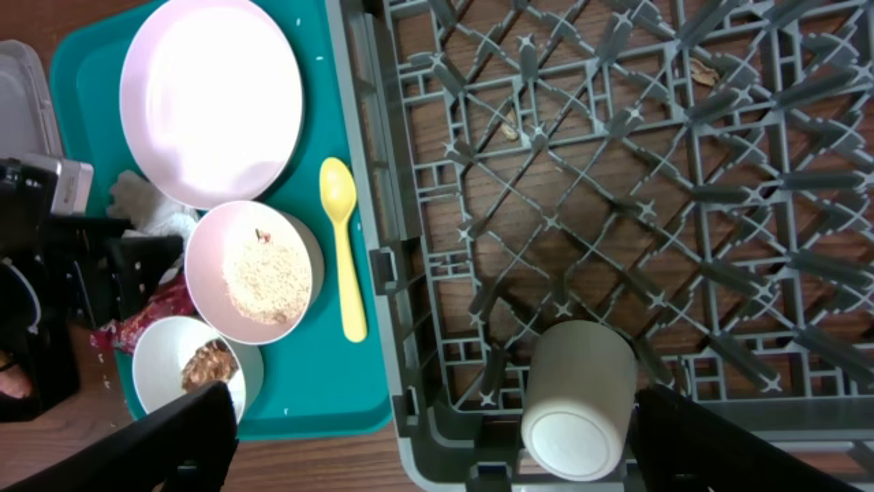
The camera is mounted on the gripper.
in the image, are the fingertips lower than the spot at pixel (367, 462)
No.
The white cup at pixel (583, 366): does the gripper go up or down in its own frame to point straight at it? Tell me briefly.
You'd move down.
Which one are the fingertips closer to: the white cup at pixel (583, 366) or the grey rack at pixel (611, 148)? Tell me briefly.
The white cup — that one's closer.
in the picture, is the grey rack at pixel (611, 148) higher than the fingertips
Yes.
